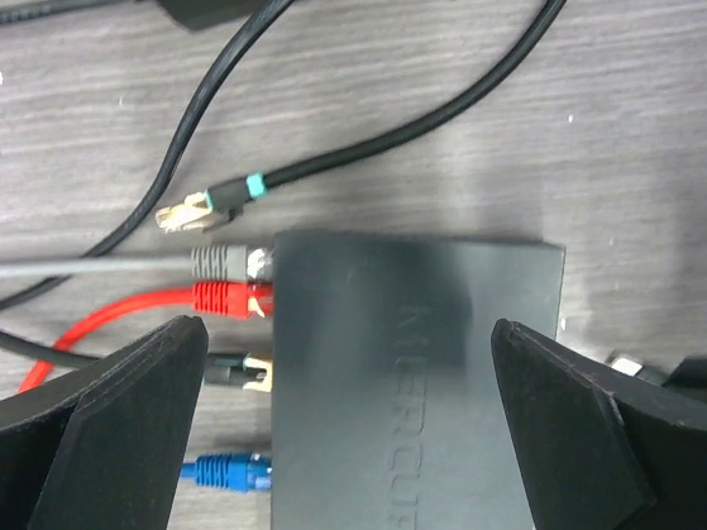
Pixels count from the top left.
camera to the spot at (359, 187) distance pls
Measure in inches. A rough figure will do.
Approx. 7 in.

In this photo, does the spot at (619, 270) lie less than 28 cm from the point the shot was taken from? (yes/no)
Yes.

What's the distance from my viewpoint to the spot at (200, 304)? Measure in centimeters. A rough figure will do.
Approx. 19 cm.

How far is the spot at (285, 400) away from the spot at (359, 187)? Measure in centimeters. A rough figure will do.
Approx. 8 cm.

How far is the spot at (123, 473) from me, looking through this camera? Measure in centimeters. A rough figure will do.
Approx. 10 cm.

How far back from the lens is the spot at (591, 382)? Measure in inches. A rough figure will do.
Approx. 4 in.

